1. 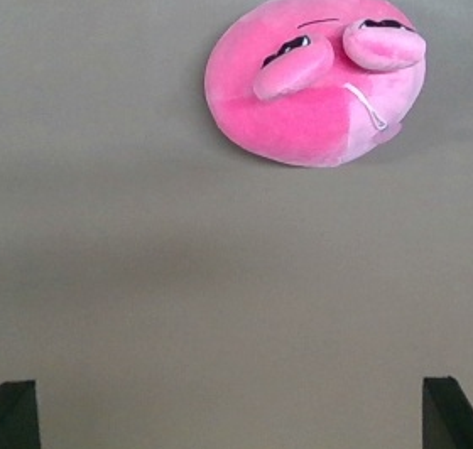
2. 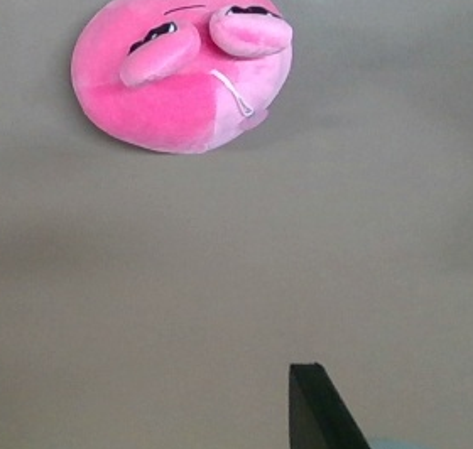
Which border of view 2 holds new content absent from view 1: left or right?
Right
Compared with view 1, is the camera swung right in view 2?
Yes
